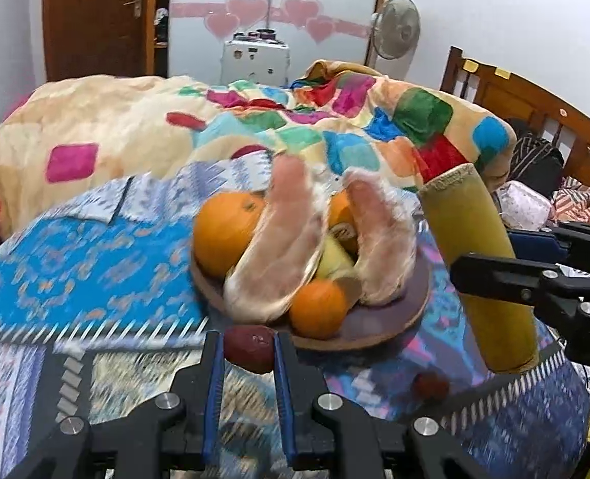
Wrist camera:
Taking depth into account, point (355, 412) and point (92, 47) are 106.7 in apart.
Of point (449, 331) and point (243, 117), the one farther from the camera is point (243, 117).
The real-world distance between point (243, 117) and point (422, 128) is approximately 16.6 in.
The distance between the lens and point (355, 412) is 2.8 in.
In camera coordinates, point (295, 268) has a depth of 7.5 in.
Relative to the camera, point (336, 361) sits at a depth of 7.4 in.
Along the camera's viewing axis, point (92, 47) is 67.3 in out.
